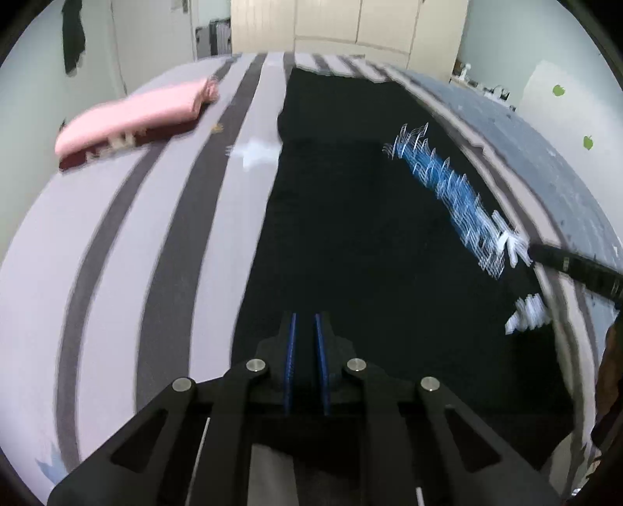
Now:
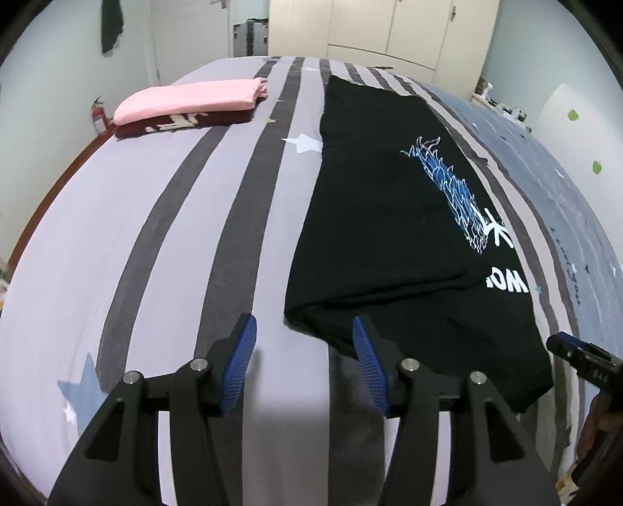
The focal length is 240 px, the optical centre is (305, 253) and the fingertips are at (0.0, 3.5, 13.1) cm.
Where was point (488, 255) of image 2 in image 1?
[504, 281]
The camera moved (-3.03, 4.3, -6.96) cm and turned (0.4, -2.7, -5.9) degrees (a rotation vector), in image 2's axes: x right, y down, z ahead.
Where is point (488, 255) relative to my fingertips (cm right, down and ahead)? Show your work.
Match in image 1: (504, 281)
Lens distortion: too large to triangulate
Depth: about 21.7 cm
Right of the camera: about 21.3 cm
Down from the camera: about 0.2 cm
Offset = (right, down, depth) - fingertips = (21.3, 0.2, 21.7) - (0.0, 3.5, 13.1) = (21.3, -3.3, 8.6) cm
Would closing now pinch that exact spot? no
